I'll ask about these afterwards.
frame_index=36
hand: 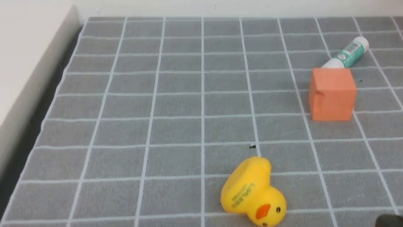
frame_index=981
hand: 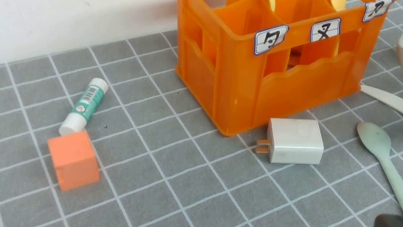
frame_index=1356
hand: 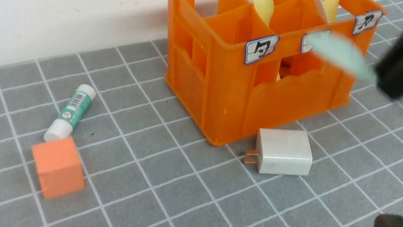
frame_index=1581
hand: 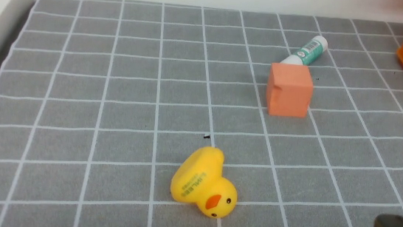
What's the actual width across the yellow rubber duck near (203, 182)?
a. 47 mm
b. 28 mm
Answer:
a
